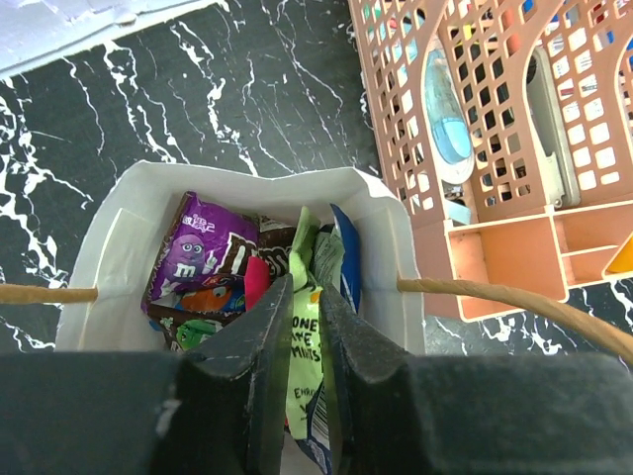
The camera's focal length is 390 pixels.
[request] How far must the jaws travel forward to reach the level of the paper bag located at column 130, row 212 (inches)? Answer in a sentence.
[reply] Counting only the direction the gripper points, the paper bag located at column 130, row 212 is ahead of the jaw tips by 0.5 inches.
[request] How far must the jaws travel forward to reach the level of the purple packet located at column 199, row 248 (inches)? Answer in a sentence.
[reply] Counting only the direction the gripper points, the purple packet located at column 199, row 248 is ahead of the jaw tips by 1.2 inches.
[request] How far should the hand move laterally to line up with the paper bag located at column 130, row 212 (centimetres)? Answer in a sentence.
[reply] For the fingers to line up with the paper bag located at column 130, row 212, the hand should shift 6.1 centimetres left.
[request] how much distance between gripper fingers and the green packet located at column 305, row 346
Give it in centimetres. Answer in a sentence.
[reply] The separation between the fingertips and the green packet located at column 305, row 346 measures 3.7 centimetres.
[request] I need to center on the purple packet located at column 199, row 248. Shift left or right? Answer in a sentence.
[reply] The side of the gripper that the purple packet located at column 199, row 248 is on is the left.
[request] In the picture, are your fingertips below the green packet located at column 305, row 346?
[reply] No.
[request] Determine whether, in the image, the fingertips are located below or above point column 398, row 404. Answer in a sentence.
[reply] In the image, the fingertips are above point column 398, row 404.
